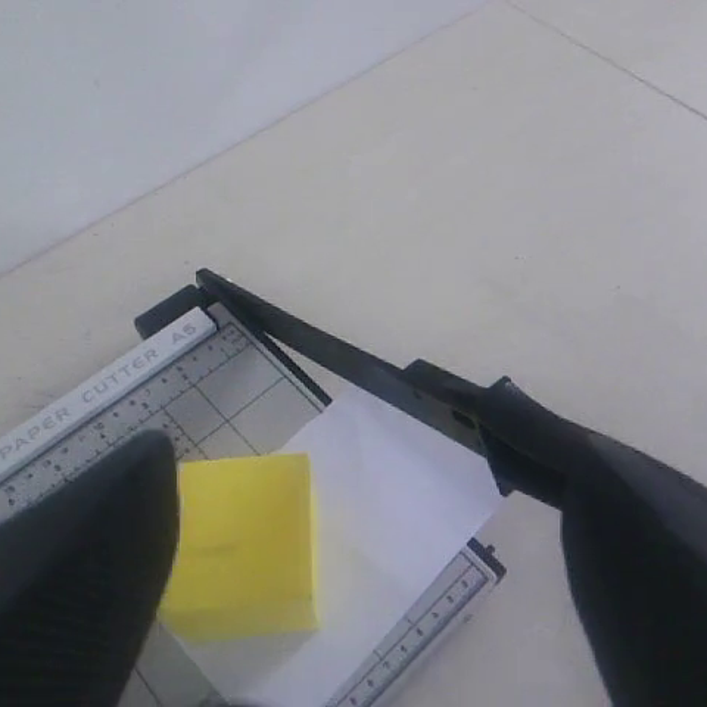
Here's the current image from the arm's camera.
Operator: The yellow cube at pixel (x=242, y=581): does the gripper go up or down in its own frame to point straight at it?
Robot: down
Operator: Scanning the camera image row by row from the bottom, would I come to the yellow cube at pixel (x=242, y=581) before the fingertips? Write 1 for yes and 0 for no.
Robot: 1
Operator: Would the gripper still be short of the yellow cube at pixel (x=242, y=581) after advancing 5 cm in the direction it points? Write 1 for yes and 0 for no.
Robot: 1
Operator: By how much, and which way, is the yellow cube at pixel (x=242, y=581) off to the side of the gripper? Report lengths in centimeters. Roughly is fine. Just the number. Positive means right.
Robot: -5
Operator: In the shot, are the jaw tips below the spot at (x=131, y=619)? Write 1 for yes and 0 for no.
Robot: 0
